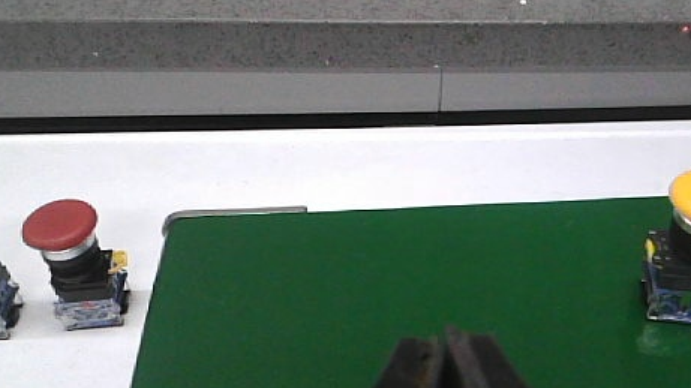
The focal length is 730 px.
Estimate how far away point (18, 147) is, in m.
0.57
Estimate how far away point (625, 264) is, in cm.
40.3
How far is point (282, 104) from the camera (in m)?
0.59
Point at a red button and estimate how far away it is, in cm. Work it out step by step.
Location: (59, 225)
Edge pixels: (23, 225), (95, 225)
Size in pixels = 95 − 23 = 72 px
True size ≈ 3.7 cm
Depth = focal length × true size ÷ size in pixels = 730 × 3.7 ÷ 72 = 37.5 cm
